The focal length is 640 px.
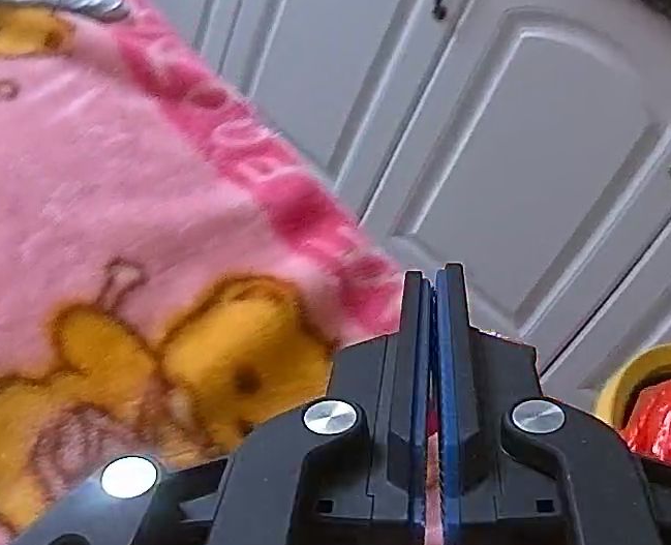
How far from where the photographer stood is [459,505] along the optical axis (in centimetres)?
7.5

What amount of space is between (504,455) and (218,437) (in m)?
0.219

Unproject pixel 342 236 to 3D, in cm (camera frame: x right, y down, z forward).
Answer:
(0.4, -2.2, 39.2)

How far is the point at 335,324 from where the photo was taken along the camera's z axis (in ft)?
1.147

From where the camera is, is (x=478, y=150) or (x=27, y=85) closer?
(x=27, y=85)

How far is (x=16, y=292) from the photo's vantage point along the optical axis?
0.287 meters

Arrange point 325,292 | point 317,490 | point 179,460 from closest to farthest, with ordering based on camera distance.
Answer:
point 317,490
point 179,460
point 325,292

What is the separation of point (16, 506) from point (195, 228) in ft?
0.624

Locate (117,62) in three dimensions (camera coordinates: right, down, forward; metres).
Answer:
(-0.165, -0.146, 0.432)

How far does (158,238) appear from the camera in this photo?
34.4 cm

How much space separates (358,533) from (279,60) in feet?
3.498

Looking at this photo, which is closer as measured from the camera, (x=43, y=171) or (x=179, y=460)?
(x=179, y=460)

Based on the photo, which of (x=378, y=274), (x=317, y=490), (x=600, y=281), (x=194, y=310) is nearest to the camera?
(x=317, y=490)

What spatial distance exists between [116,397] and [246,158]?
20.0cm

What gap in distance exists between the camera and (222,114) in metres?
0.442

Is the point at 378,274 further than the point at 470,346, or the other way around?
the point at 378,274

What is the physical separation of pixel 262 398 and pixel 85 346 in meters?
0.087

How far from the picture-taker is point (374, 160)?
3.319 ft

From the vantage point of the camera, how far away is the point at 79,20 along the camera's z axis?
443 millimetres

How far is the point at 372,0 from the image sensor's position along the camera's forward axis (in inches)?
34.89

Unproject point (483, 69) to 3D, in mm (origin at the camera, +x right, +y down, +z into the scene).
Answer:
(201, -275, 820)

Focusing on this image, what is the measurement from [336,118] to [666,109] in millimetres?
535

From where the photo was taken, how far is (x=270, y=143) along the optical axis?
438 mm
